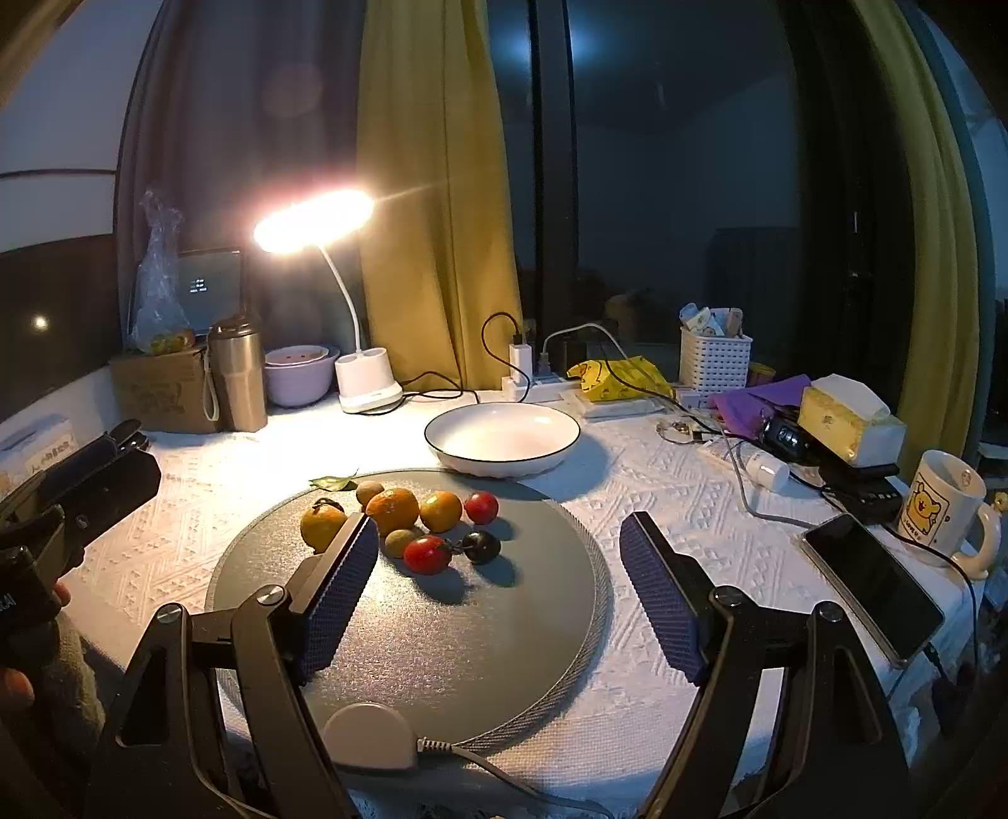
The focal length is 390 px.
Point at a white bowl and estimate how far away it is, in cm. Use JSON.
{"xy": [505, 439], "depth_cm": 46.9}
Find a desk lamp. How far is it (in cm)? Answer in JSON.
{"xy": [320, 220], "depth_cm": 42.0}
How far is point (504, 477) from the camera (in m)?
0.383
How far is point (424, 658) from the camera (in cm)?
19.7
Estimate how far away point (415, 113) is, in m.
0.433
